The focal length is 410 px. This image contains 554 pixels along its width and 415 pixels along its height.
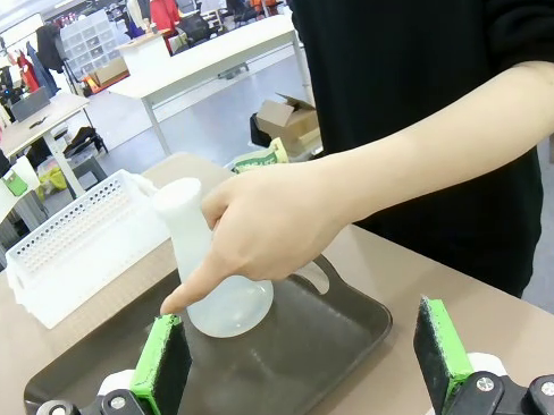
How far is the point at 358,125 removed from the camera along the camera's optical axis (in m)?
0.47

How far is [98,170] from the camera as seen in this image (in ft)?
9.50

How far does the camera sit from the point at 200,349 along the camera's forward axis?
0.44 m

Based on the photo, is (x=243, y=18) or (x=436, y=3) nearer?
(x=436, y=3)

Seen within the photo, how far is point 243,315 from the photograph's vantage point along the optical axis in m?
0.43

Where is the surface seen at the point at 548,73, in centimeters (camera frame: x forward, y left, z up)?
(29.4, -23.8, 12.2)

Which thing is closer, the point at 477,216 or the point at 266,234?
the point at 266,234

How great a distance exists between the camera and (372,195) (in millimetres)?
278

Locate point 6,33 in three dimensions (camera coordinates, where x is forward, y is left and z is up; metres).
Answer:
(4.440, 3.739, 2.419)

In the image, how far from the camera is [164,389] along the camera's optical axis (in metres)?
0.10

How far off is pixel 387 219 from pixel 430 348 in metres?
0.44

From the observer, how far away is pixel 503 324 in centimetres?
35.1

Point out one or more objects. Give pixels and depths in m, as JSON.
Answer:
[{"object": "flask", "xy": [231, 306], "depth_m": 0.423}, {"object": "tray", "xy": [304, 355], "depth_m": 0.397}]

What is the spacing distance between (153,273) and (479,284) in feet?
1.46

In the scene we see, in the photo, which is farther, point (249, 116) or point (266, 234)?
point (249, 116)

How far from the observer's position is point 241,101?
3917mm

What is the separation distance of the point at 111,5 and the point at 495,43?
6057mm

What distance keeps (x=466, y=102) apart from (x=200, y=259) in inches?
10.98
